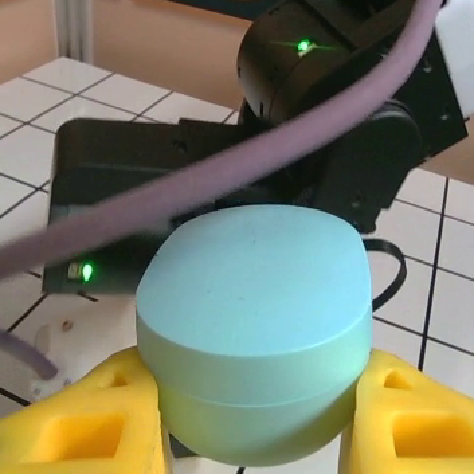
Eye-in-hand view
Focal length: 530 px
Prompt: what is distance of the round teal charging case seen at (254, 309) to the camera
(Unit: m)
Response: about 0.081 m

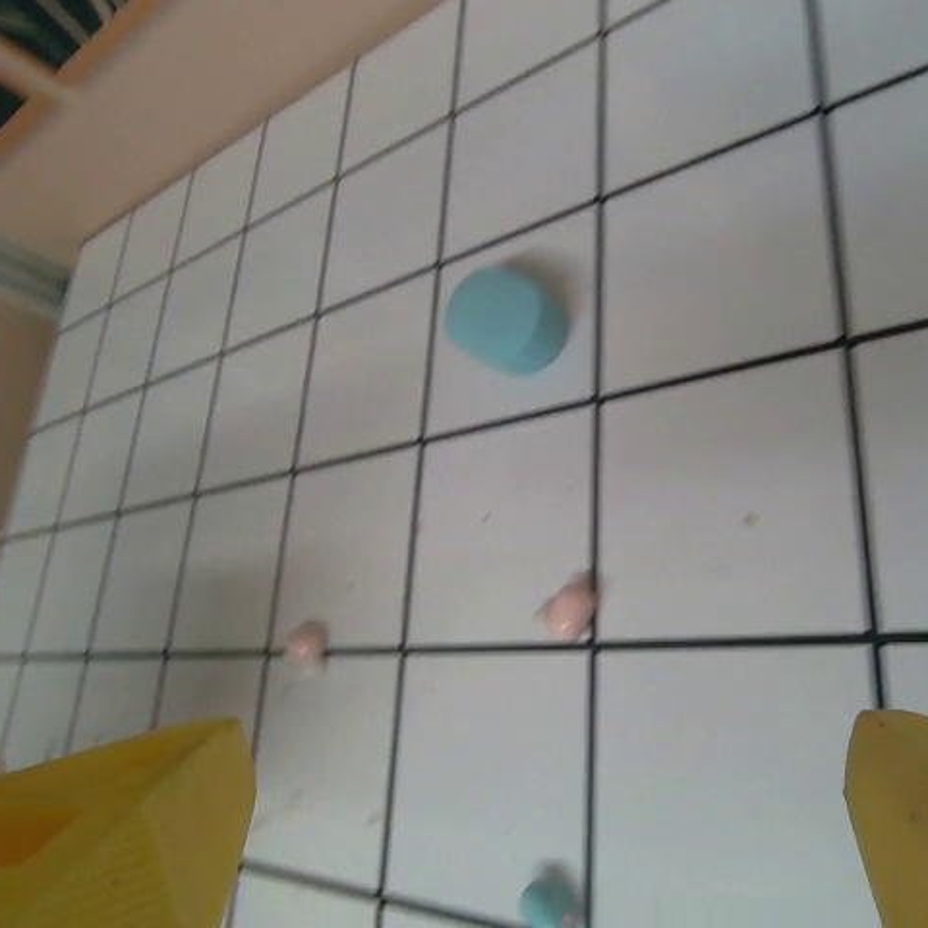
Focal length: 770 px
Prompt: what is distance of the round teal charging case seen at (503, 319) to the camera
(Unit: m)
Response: about 0.332 m

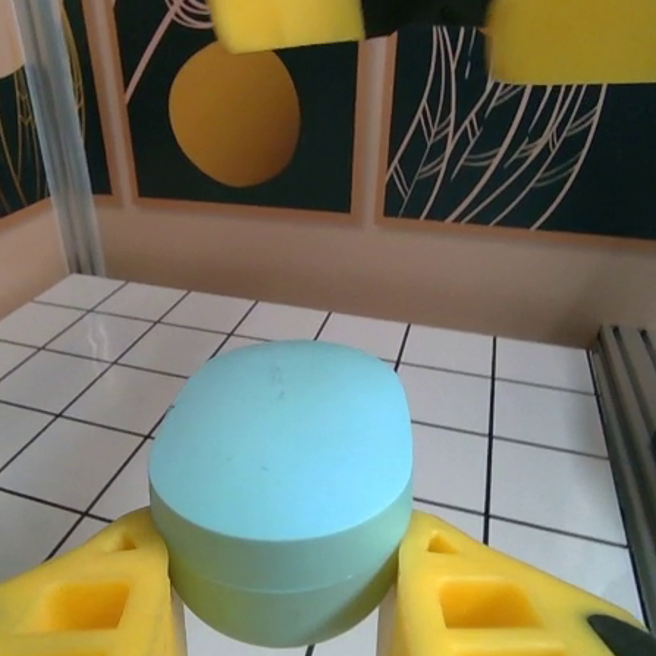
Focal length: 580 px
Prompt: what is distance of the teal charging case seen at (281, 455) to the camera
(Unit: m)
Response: about 0.078 m

